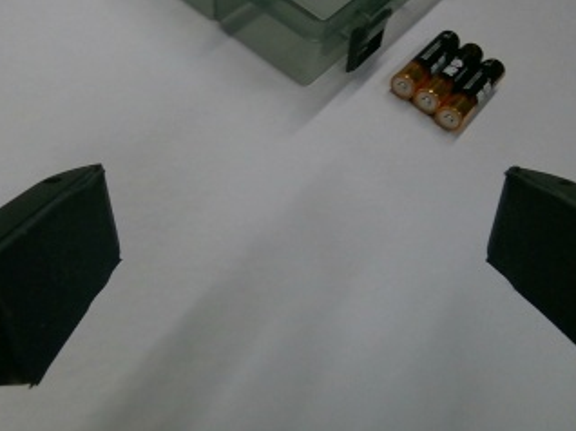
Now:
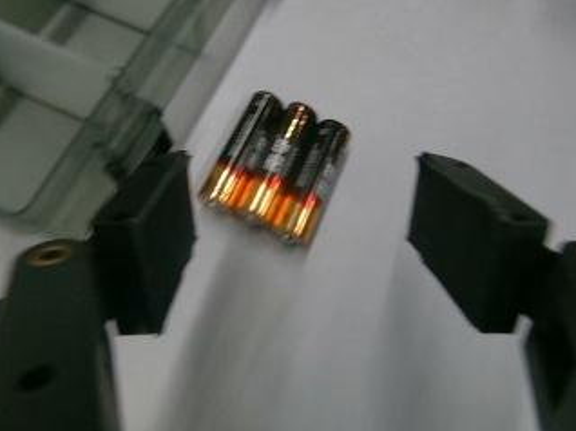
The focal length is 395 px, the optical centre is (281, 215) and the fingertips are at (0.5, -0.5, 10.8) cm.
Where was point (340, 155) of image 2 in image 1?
[496, 81]
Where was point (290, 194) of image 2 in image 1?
[458, 92]
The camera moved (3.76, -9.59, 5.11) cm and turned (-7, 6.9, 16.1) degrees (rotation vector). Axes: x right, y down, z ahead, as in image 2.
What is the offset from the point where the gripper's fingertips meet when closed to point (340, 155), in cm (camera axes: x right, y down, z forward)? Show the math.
Same point in image 1: (496, 81)
Lens distortion: small
Corrected for the turn = (496, 81) rotated by (7, -6.9, -16.1) degrees = (397, -16)
Shift in y = -16 - 155 = -171 px
Pixels from centre = -16 - 215 = -231 px
Depth = (focal length · move down - pixels from centre · move ahead) / shift = (395 · (-9.59) - (-231) · 5.11) / (-171) = (-3788.05 - (-1180.41)) / (-171) = -2607.64 / (-171) = 15.2 cm
Right of the camera = (x - centre x) · depth / focal length = (340 - 281) · 15.2 / 395 = 2.3 cm
Down from the camera = (y - centre y) · depth / focal length = (155 - 215) · 15.2 / 395 = -2.3 cm
Offset = (right, down, depth) - fingertips = (2.3, -2.3, 15.2) - (0.5, -0.5, 10.8) = (1.8, -1.8, 4.4) cm
Between the fingers? no
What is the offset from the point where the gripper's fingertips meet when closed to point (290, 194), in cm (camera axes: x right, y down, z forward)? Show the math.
Same point in image 1: (458, 92)
Lens distortion: small
Corrected for the turn = (458, 92) rotated by (7, -6.9, -16.1) degrees = (364, 4)
Shift in y = 4 - 194 = -190 px
Pixels from centre = 4 - 215 = -211 px
Depth = (focal length · move down - pixels from centre · move ahead) / shift = (395 · (-9.59) - (-211) · 5.11) / (-190) = (-3788.05 - (-1078.21)) / (-190) = -2709.84 / (-190) = 14.3 cm
Right of the camera = (x - centre x) · depth / focal length = (290 - 281) · 14.3 / 395 = 0.3 cm
Down from the camera = (y - centre y) · depth / focal length = (194 - 215) · 14.3 / 395 = -0.8 cm
Offset = (right, down, depth) - fingertips = (0.3, -0.8, 14.3) - (0.5, -0.5, 10.8) = (-0.2, -0.3, 3.5) cm
Between the fingers? no
